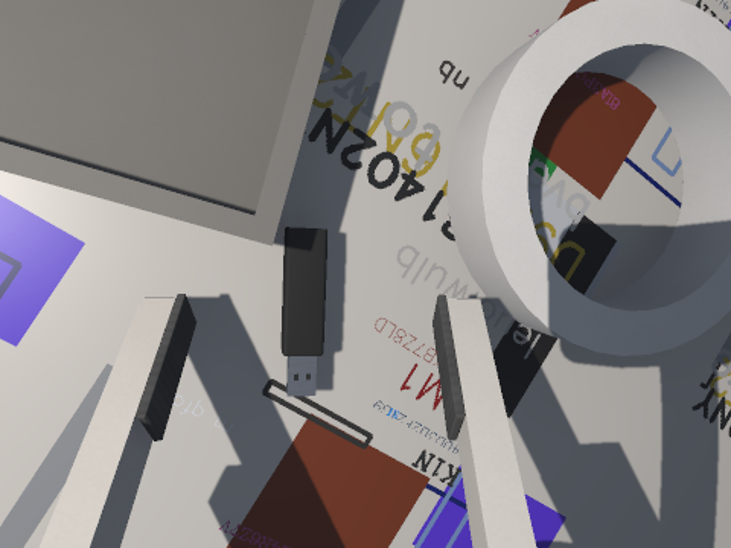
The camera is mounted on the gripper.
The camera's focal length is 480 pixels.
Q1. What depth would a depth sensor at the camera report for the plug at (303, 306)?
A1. 132 millimeters

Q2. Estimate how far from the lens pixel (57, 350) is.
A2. 129 millimeters

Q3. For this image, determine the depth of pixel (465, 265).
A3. 153 millimeters

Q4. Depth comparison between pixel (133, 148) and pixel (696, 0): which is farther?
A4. pixel (696, 0)

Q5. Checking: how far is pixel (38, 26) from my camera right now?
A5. 119 millimeters

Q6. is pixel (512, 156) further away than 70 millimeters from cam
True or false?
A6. true

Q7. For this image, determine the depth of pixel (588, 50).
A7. 130 millimeters

